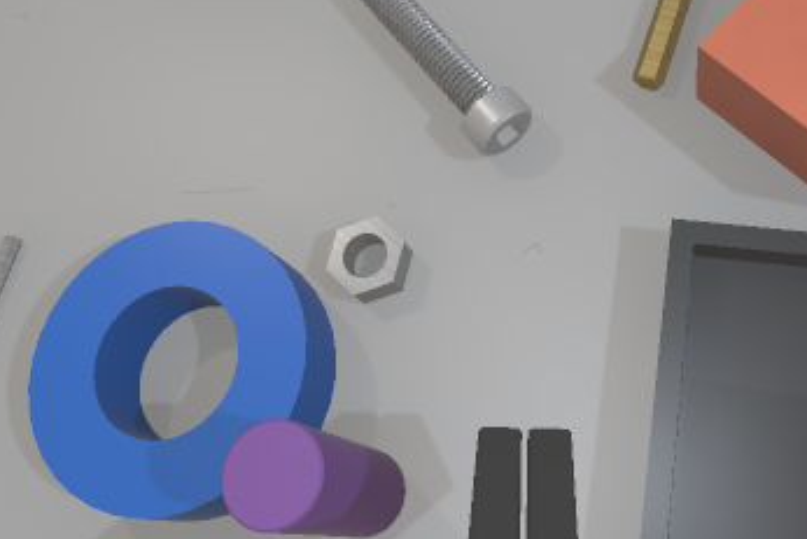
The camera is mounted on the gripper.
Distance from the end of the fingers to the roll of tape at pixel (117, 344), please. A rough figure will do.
around 10 cm
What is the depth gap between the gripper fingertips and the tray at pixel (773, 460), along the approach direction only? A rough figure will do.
around 2 cm
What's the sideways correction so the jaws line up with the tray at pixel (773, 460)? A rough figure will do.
right 5 cm
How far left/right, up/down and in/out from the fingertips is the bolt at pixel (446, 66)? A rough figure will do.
left 2 cm / up 5 cm / forward 8 cm
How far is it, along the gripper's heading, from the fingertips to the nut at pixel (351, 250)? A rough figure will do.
around 6 cm
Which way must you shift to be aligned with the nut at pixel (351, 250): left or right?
left
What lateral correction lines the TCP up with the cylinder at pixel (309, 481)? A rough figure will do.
left 3 cm
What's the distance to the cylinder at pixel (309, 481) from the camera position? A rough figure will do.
around 16 cm
